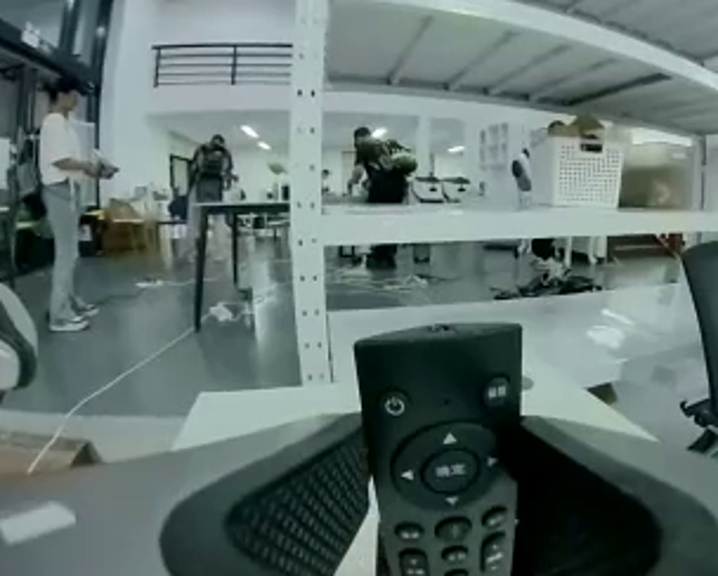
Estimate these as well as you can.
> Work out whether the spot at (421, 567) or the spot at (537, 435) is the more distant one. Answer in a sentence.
The spot at (421, 567) is deeper.
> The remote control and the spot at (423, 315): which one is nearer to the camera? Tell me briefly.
The remote control, by the look of it.
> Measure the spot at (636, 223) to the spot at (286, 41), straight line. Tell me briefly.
roughly 6.80 m
